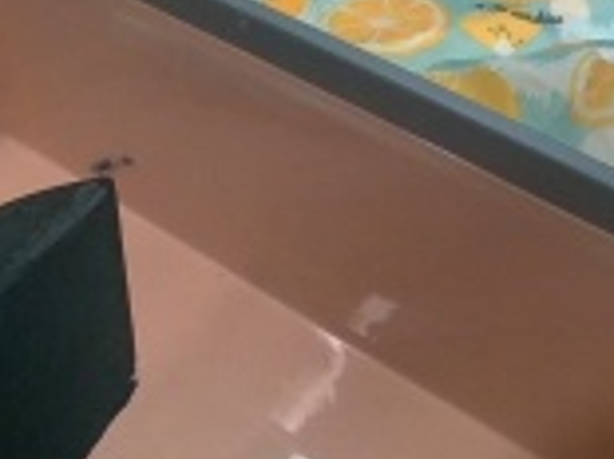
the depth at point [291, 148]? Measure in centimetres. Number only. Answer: 19.5
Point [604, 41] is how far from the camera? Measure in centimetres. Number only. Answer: 30.1
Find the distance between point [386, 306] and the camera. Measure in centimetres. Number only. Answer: 20.8
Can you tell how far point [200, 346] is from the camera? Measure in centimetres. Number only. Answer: 23.2
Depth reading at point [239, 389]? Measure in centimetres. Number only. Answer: 22.3
